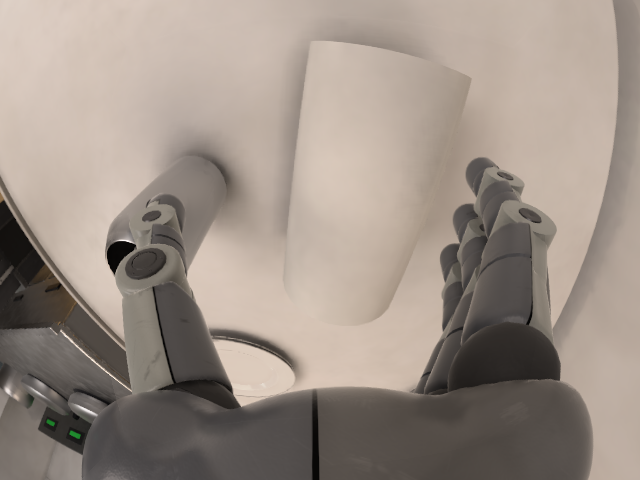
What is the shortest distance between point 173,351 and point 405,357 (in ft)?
1.905

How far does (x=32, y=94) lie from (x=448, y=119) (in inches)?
20.48

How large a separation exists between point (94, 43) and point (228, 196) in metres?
0.270

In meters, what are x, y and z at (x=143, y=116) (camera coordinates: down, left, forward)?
(-0.145, 0.207, 0.269)

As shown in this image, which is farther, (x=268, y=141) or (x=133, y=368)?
(x=268, y=141)

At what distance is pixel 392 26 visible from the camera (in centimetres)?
22.1

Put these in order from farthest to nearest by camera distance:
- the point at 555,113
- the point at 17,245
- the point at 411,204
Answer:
the point at 17,245, the point at 555,113, the point at 411,204

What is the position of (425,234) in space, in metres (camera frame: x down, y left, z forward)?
(-0.007, -0.143, 0.369)

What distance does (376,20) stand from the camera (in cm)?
21.9

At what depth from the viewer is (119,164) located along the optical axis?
30.2cm

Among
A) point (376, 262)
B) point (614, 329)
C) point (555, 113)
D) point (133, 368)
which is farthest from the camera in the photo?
point (614, 329)

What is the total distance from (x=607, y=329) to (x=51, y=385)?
2606 millimetres

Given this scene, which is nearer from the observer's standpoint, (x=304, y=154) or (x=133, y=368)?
(x=133, y=368)

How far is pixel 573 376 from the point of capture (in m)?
0.494

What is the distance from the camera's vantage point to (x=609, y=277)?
372mm

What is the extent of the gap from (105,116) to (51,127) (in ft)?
0.385

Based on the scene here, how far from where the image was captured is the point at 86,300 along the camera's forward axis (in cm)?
47.0

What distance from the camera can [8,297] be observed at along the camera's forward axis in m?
0.396

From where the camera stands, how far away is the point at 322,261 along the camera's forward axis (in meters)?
0.237

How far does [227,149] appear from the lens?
0.985 ft

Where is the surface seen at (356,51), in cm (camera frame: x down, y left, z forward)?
(-11.3, -2.2, 14.5)

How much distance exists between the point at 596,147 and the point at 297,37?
0.447 meters
